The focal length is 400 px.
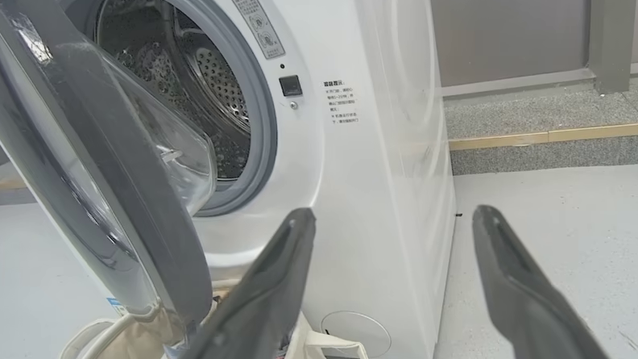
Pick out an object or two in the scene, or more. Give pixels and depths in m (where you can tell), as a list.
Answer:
- steel drum [180, 73]
- door [122, 210]: 0.291 m

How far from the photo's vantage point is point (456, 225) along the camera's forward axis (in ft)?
3.059

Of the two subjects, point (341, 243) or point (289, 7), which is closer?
point (289, 7)

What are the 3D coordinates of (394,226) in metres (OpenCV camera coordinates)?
(0.094, 0.059, 0.492)

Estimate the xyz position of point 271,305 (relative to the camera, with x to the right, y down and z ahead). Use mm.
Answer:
(-9, 25, 81)

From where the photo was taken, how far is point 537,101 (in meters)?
1.141

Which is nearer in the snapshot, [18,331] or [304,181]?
[304,181]

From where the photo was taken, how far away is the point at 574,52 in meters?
1.139

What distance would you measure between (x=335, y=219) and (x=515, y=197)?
0.661 metres

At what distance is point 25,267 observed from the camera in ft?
4.757

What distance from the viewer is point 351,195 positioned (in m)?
0.490

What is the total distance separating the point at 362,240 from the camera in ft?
1.708

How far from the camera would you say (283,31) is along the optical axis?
17.08 inches

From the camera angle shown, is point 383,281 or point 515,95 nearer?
point 383,281

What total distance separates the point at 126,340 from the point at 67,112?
0.489 metres

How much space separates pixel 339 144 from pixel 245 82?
131 mm

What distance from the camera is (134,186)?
0.292 m

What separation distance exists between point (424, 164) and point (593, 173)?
2.139 feet
